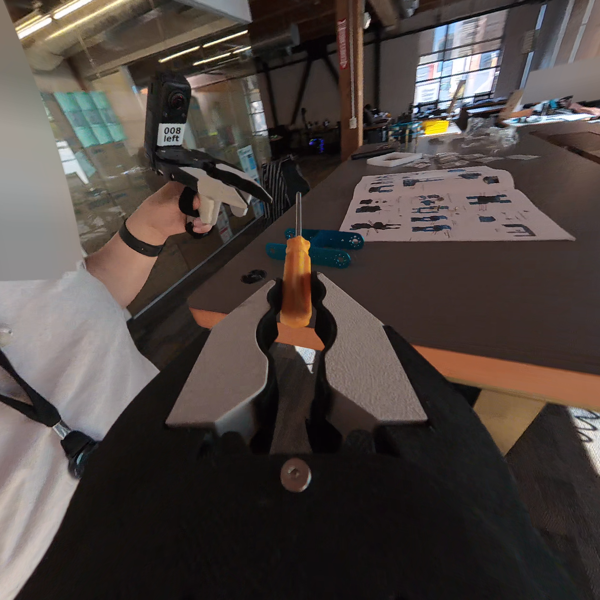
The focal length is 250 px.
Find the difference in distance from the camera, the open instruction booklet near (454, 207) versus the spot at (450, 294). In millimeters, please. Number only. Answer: 169
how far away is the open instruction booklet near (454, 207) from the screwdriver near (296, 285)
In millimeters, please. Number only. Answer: 410
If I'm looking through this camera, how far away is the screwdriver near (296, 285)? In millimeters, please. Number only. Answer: 139
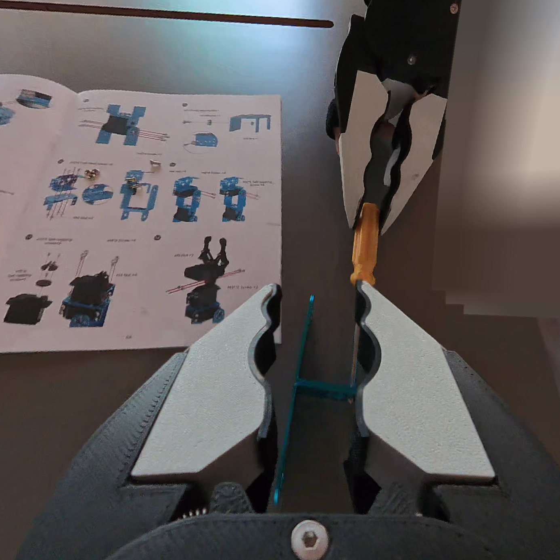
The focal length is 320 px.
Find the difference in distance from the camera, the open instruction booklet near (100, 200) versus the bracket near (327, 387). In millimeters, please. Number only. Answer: 121
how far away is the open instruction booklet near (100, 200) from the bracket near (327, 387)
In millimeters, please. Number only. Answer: 248
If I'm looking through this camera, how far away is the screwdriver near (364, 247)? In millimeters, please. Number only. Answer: 230
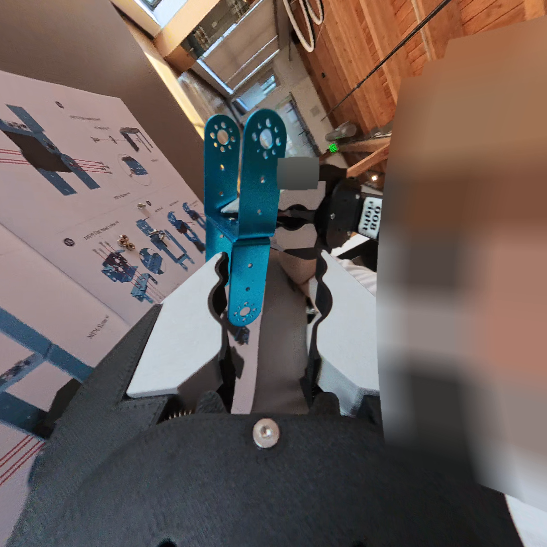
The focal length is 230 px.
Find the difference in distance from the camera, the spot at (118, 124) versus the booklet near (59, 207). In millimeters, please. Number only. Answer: 95
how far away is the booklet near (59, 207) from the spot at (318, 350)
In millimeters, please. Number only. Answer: 169
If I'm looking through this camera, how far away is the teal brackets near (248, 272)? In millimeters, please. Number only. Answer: 144
